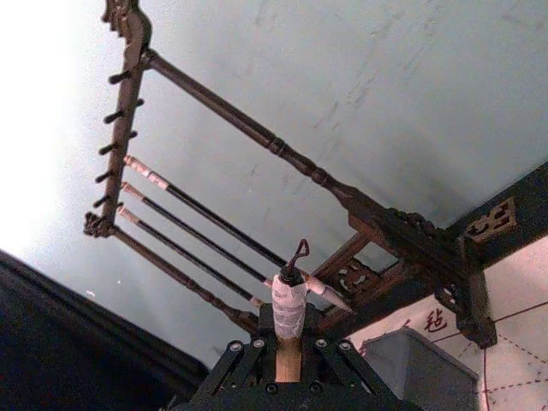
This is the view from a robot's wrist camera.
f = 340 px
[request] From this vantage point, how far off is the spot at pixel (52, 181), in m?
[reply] 0.646 meters
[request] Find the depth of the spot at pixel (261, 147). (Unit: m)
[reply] 0.411 meters
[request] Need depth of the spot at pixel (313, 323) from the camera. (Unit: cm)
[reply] 15.7 centimeters
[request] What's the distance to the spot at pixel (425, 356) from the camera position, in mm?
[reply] 216 millimeters
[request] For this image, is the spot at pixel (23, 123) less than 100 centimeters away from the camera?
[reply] Yes
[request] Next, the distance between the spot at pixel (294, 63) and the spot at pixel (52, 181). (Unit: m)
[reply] 0.554 meters
